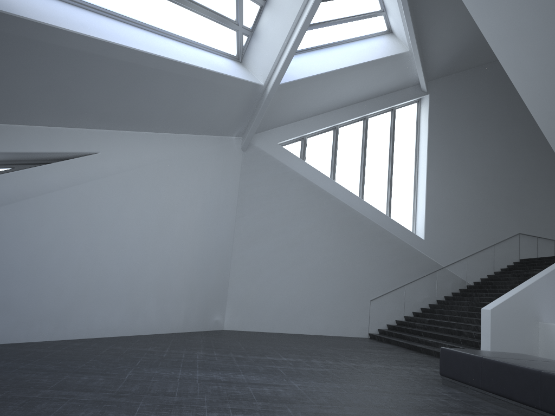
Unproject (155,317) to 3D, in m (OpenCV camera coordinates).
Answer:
(-2.87, 2.57, 11.27)

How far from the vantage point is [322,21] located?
14523mm

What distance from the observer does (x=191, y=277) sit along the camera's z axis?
1267 centimetres

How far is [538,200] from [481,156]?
12.3 feet

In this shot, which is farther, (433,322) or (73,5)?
(433,322)

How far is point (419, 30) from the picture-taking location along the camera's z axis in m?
15.8

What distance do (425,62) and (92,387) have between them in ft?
53.8

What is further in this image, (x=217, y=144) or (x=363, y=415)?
(x=217, y=144)

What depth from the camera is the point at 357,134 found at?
18.1 metres

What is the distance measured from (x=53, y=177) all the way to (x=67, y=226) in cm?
91

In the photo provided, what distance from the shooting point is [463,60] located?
1938 cm

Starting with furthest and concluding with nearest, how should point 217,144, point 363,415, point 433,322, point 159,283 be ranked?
point 433,322, point 217,144, point 159,283, point 363,415

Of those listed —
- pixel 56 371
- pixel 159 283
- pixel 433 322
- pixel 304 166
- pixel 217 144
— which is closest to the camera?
pixel 56 371

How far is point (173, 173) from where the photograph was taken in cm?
1188

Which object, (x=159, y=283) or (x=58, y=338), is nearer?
(x=58, y=338)

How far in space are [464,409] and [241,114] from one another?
10.2 metres

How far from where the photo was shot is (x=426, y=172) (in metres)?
18.6

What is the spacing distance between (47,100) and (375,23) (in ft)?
37.7

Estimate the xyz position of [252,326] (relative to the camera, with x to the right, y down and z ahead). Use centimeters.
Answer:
(-77, 363, 1475)

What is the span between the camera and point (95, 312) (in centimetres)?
949

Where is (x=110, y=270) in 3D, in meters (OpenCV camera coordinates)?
(-3.43, 1.28, 9.86)

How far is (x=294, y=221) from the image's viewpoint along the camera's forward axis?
15.8 meters

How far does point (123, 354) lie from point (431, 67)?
1561 cm
